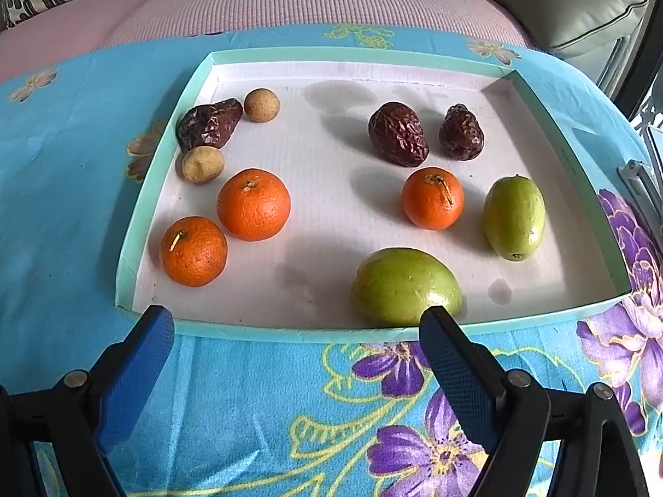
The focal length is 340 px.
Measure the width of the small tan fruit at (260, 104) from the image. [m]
0.026 m, roughly.
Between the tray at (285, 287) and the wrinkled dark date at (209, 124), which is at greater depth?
The wrinkled dark date is deeper.
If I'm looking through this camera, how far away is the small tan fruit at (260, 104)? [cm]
22.6 cm, roughly.
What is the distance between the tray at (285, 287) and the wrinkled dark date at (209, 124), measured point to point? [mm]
Straight line: 111 mm.
